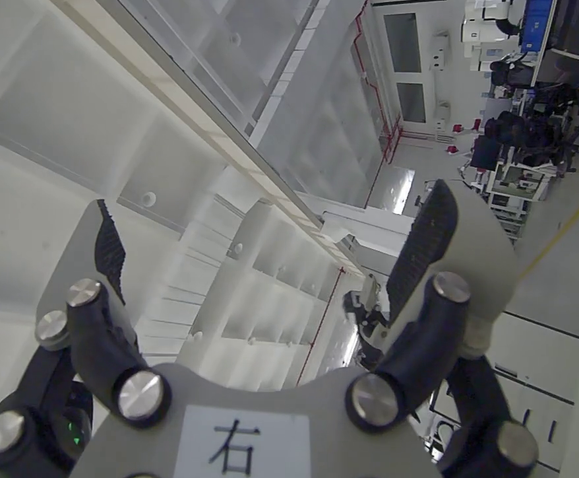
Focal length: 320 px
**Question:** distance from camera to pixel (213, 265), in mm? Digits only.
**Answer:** 3838

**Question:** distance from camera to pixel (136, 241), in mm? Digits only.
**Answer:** 3001

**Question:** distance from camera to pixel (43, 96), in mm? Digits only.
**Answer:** 1856

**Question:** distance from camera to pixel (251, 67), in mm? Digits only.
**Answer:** 3507

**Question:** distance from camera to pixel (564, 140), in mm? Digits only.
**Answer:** 3907

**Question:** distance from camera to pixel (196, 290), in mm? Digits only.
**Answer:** 3768

